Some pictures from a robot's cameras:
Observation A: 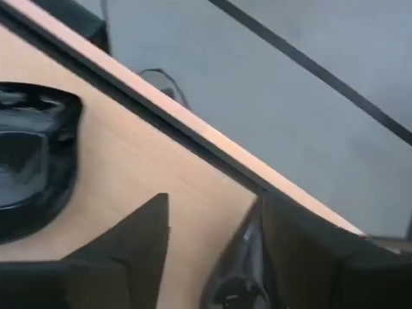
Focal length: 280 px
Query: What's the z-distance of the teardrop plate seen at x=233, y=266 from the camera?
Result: 6.2 inches.
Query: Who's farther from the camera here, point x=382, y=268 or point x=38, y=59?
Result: Point x=38, y=59.
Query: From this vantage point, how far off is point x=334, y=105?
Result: 53.2 inches.
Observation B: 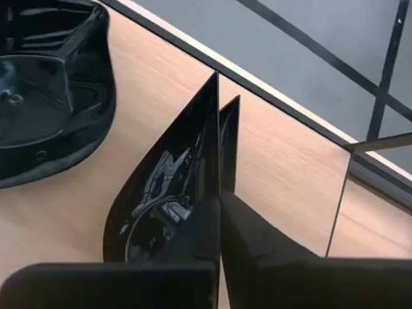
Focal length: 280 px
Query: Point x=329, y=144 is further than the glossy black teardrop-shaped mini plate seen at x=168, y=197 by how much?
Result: 3.1 inches.
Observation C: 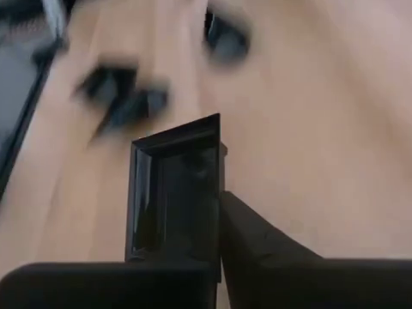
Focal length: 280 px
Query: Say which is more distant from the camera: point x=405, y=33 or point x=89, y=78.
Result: Point x=89, y=78.
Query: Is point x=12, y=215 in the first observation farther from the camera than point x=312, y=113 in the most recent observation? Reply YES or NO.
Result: NO.
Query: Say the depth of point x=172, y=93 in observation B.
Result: 6.3 inches.
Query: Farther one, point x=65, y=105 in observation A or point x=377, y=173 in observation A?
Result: Point x=377, y=173 in observation A.
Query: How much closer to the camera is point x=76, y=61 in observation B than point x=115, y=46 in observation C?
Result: 9.6 inches.
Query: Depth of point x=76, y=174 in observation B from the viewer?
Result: 5.2 inches.
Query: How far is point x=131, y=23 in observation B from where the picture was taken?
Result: 6.2 inches.
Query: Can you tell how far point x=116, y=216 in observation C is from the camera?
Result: 8.3 inches.
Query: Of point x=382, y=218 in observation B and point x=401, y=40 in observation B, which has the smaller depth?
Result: Point x=382, y=218 in observation B.
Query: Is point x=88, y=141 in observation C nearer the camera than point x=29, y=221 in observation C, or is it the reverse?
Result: Point x=29, y=221 in observation C.
